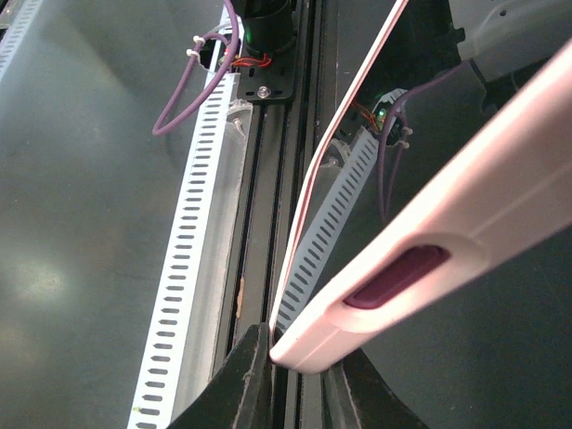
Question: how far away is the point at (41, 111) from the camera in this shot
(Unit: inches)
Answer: 19.9 inches

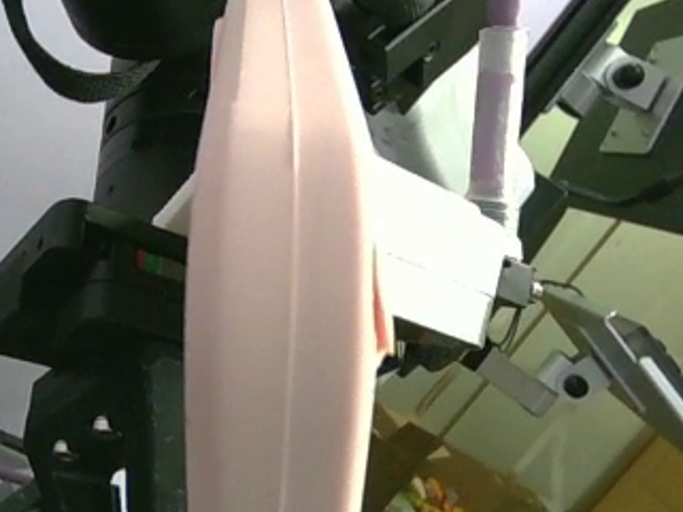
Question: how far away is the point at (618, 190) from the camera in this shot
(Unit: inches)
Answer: 28.4 inches

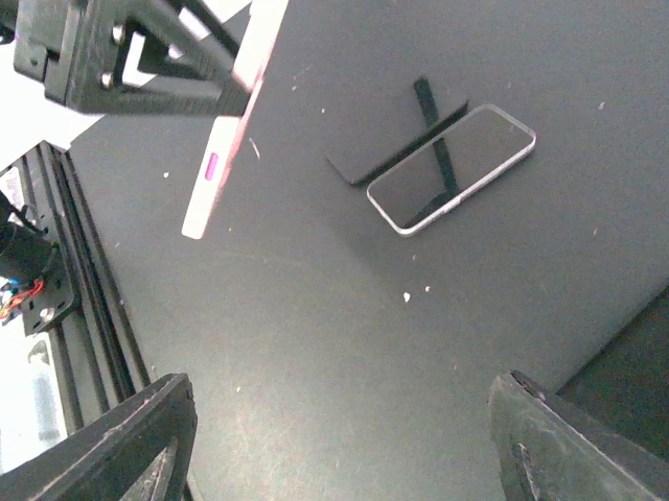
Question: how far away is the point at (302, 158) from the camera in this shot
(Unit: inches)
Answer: 18.0 inches

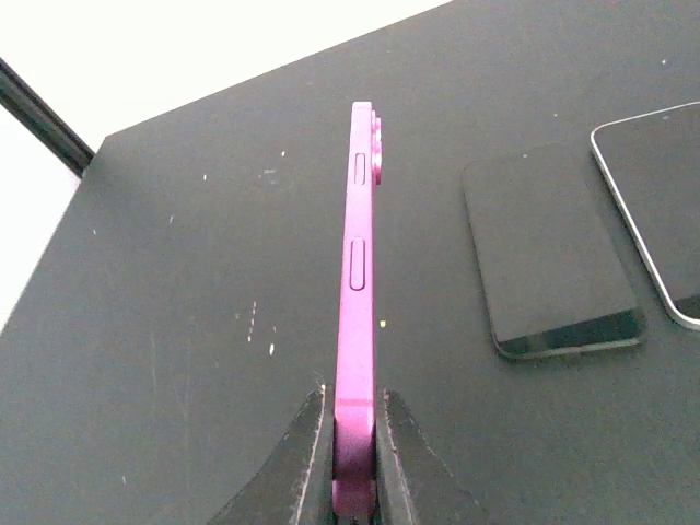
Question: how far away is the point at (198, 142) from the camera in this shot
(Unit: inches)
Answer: 18.5 inches

